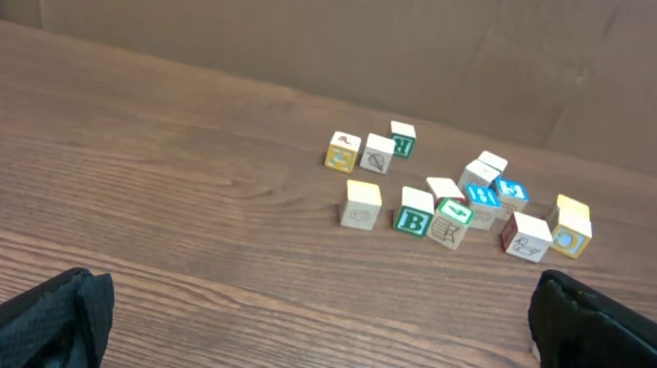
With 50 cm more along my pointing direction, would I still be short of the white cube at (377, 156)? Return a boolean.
false

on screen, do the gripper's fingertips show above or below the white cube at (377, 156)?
In the picture, the gripper's fingertips are below the white cube at (377, 156).

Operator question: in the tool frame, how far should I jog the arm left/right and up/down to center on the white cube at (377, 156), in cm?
Aligning the claw with the white cube at (377, 156) in gripper coordinates takes 7.7 cm right and 14.1 cm down.

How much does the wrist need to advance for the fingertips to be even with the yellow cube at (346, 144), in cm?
The fingertips would draw level with the yellow cube at (346, 144) after a forward move of 33.4 cm.

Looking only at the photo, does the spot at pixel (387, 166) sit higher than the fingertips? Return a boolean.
True.

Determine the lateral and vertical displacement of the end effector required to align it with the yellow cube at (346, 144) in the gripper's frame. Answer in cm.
The in-plane displacement from the gripper axis to the yellow cube at (346, 144) amounts to 4.3 cm right and 12.5 cm down.

